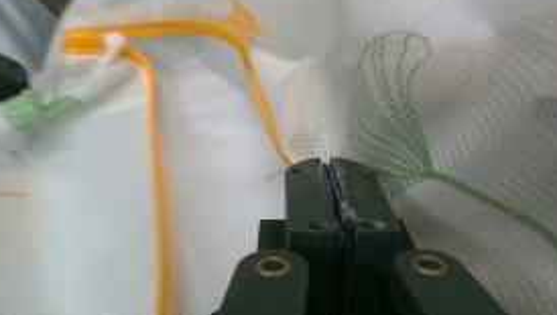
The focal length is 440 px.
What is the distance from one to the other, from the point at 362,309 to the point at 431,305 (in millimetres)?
21

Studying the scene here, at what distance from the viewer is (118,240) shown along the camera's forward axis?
0.611 ft

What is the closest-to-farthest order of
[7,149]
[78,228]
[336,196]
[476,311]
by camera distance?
[476,311]
[336,196]
[78,228]
[7,149]

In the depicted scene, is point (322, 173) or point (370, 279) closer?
point (370, 279)

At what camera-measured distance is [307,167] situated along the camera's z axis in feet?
0.372

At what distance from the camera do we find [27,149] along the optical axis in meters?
0.244

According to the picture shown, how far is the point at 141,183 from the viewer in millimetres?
196

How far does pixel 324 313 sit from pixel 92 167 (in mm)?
172

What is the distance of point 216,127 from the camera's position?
0.199 meters

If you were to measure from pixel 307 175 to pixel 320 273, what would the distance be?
0.100ft

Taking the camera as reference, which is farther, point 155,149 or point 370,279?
point 155,149

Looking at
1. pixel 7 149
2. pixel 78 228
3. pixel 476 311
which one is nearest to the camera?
pixel 476 311

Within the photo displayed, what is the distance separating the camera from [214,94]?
0.208 m

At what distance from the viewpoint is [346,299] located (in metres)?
0.078

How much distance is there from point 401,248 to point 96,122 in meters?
0.190

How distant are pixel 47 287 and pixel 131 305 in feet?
0.173

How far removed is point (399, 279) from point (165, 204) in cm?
13.7

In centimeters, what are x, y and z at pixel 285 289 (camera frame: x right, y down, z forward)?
(0.1, 1.9, 6.4)

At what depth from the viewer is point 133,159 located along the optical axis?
0.205 meters

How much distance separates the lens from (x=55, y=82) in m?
0.226

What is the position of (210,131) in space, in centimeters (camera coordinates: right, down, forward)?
(-3.0, -1.2, 19.9)

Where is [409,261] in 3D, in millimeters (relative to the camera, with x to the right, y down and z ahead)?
(22, 17, 71)

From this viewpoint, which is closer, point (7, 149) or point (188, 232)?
point (188, 232)
